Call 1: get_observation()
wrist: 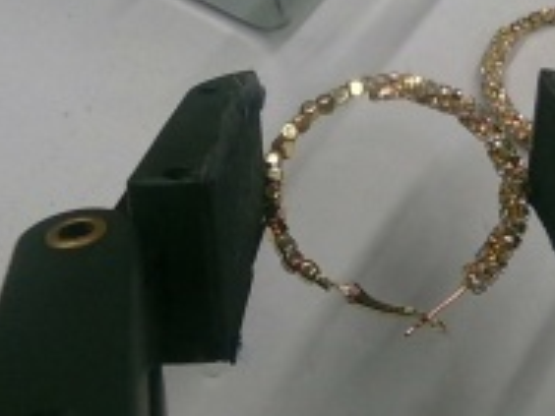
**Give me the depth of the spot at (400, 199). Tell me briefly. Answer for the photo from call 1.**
Close to 13.3 centimetres.

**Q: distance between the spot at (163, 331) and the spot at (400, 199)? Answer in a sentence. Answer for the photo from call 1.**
My estimate is 7.0 centimetres.

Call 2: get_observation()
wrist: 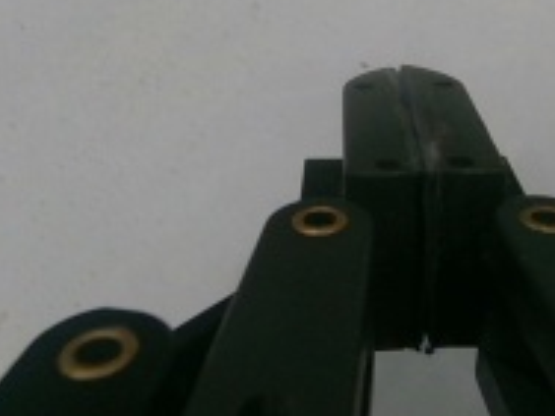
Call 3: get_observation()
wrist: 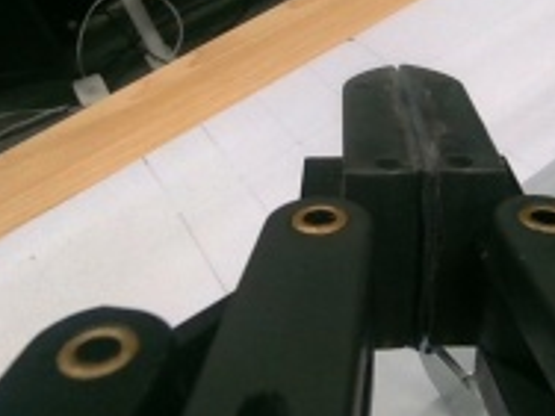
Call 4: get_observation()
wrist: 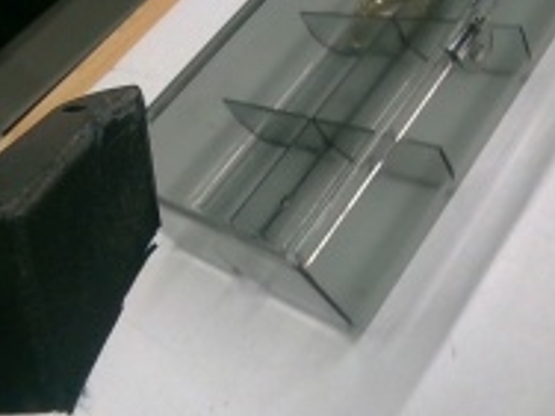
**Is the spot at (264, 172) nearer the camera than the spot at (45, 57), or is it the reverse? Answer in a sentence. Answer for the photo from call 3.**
It looks like the spot at (264, 172) is nearer.

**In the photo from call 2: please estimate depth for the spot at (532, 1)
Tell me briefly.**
Roughly 13.3 centimetres.

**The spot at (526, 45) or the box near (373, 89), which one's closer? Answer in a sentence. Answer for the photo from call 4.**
That would be the spot at (526, 45).

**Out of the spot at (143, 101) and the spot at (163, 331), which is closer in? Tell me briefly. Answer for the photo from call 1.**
the spot at (163, 331)

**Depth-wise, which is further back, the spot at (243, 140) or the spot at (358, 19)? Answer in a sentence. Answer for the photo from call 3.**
I'd go with the spot at (358, 19).

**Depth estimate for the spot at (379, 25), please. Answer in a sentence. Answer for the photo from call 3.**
That's 32.9 centimetres.

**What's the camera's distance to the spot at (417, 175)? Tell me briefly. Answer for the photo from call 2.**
Close to 8.5 centimetres.

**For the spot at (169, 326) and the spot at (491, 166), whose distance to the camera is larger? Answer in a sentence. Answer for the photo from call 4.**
The spot at (169, 326), it's more distant.

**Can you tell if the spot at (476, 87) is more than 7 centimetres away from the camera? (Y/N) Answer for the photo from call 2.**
Y

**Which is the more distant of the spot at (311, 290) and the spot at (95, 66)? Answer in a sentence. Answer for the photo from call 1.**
The spot at (95, 66) is further.

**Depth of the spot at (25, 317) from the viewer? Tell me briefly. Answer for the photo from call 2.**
Maybe 13.5 centimetres.

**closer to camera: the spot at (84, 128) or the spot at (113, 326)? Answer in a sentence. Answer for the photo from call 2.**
The spot at (113, 326) is closest.

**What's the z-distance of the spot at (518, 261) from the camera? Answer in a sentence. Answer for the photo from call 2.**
The spot at (518, 261) sits about 7.0 centimetres away.

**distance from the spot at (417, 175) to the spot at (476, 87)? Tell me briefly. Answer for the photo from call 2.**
5.2 centimetres or so.

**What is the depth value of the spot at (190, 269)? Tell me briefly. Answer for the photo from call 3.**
Roughly 26.0 centimetres.

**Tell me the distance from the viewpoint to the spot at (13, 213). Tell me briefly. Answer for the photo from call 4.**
7.1 centimetres, roughly.

